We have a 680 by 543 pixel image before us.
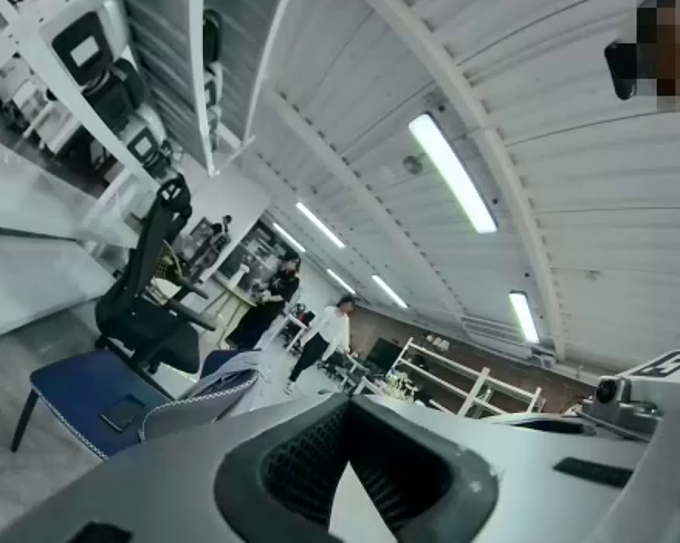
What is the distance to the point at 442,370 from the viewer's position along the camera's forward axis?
4409 mm

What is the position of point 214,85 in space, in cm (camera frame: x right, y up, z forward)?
(-69.1, 102.9, 101.1)

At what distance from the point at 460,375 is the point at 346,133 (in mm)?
4670

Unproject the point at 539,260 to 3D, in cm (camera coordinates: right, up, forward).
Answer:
(206.4, 12.8, 198.0)

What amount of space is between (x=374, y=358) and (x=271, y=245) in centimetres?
352.6

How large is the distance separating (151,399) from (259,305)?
216.0cm

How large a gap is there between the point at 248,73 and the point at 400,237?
2.989 metres

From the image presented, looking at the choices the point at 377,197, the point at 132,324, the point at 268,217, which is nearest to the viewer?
the point at 132,324

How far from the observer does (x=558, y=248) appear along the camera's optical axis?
73.32 inches

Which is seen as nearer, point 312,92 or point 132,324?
point 132,324

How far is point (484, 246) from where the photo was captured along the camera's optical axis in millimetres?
2686

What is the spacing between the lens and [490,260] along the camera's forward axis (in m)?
2.792

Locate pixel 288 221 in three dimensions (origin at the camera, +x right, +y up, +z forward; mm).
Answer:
(-1204, 1174, 5398)

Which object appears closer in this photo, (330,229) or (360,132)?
(360,132)

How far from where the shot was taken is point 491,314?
3839 mm

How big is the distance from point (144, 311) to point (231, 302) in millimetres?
1707

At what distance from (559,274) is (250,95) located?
341.2cm

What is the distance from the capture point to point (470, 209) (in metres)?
1.888

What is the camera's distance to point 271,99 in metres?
2.596

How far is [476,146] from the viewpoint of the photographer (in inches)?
68.07

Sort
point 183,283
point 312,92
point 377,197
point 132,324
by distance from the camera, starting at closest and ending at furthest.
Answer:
point 132,324 → point 183,283 → point 312,92 → point 377,197

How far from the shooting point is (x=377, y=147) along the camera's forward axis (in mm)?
2523

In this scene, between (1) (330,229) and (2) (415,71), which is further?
(1) (330,229)
